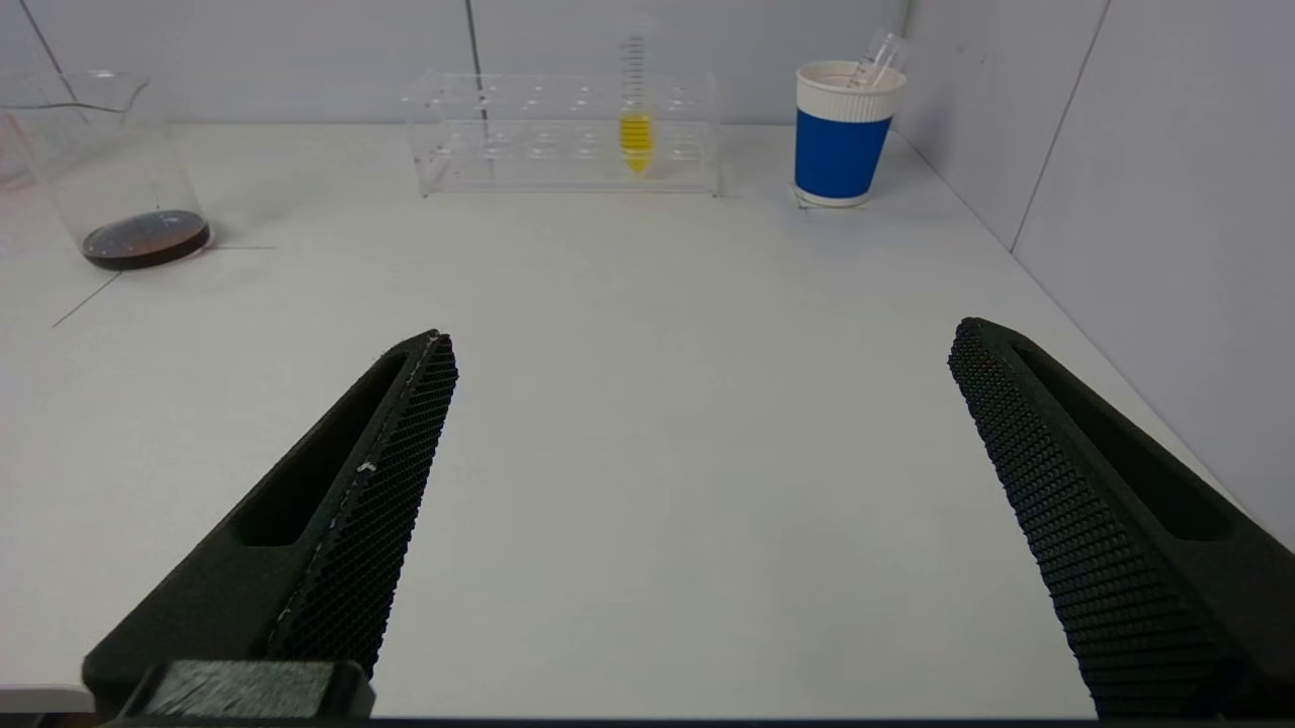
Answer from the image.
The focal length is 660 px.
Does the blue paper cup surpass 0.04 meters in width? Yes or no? Yes.
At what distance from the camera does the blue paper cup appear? Approximately 0.456 meters.
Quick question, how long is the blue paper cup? Approximately 0.107 meters.
